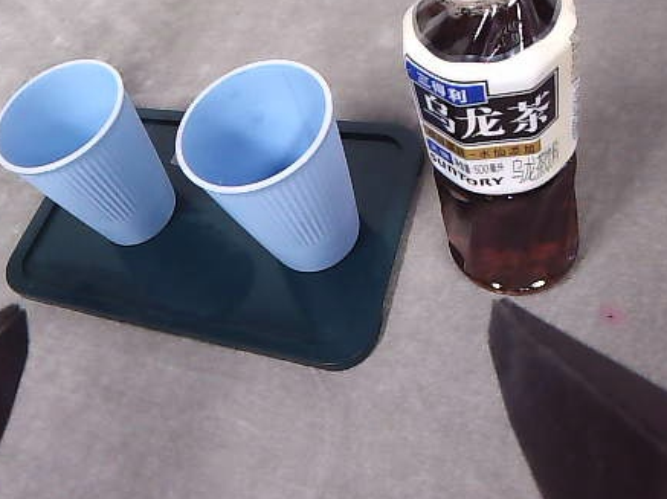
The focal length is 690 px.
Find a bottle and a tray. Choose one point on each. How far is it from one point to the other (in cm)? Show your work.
Bottle: pixel (492, 31), depth ≈ 23.6 cm
Tray: pixel (203, 283), depth ≈ 42.7 cm
Offset in the image plane ≈ 16.6 cm
Depth offset = 42.7 − 23.6 = 19.1 cm
Straight-line distance = √(offset in the image plane² + depth offset²) = √(16.6² + 19.1²) = 25.3 cm
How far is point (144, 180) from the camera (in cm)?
42.9
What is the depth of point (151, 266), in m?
0.448
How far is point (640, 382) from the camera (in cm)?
9.1
